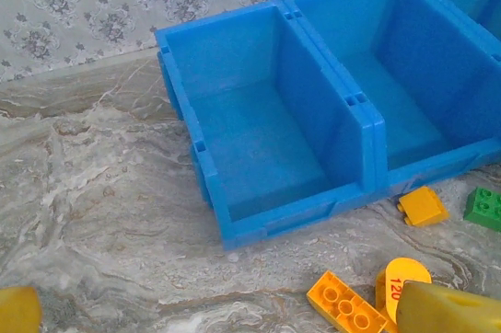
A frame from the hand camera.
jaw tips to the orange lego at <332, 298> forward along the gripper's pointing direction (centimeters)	17.9
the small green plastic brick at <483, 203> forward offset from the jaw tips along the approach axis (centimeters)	24.1
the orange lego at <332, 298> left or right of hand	right
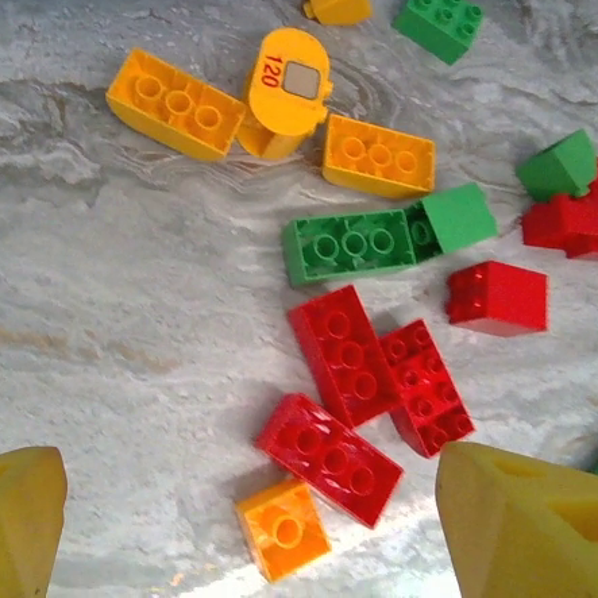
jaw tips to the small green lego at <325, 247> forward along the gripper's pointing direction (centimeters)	18.4
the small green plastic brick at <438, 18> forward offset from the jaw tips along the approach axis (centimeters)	29.0
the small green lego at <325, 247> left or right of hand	right
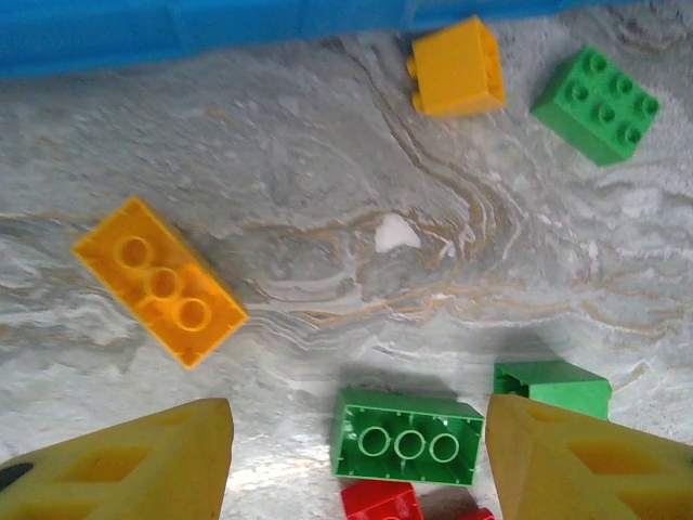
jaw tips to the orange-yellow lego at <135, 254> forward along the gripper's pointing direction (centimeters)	7.9
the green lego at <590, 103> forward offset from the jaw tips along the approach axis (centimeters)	13.7
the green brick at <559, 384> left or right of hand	right
